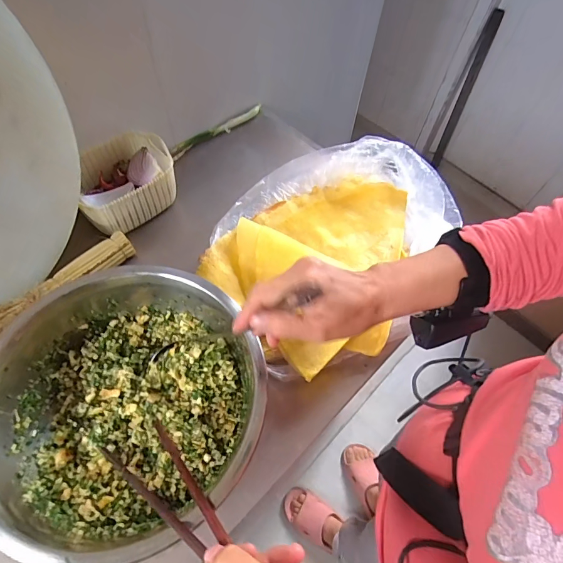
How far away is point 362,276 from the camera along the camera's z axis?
319 millimetres

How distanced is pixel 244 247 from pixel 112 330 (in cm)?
19.4

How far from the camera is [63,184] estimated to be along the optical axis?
1.486 feet

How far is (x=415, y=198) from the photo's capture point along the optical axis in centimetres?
57.4

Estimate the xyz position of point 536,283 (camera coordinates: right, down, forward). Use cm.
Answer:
(20.9, 0.1, 30.6)

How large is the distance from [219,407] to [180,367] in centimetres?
6.3

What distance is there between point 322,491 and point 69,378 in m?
0.89

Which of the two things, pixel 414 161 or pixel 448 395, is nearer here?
pixel 448 395

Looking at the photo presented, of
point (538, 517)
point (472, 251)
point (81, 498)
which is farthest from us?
point (81, 498)

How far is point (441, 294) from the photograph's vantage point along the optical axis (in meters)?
0.32

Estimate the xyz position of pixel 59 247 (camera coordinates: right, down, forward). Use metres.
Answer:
(-0.290, -0.044, 0.490)

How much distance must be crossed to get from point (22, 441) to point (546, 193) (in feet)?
5.94

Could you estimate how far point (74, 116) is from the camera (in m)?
0.62

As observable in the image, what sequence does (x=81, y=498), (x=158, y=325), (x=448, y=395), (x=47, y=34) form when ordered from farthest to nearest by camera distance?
(x=47, y=34) > (x=158, y=325) > (x=448, y=395) > (x=81, y=498)

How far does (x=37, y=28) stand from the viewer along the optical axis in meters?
0.52

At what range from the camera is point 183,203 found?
62.3 centimetres

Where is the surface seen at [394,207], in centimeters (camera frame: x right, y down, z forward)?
(17.2, -11.3, 56.8)

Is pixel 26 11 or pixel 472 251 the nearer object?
pixel 472 251

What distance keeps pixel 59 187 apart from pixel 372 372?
0.45 meters

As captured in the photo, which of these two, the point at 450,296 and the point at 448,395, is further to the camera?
the point at 448,395

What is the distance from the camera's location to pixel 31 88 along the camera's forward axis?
1.242ft

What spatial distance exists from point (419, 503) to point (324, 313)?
0.668 feet

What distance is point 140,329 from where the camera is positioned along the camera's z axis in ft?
1.53
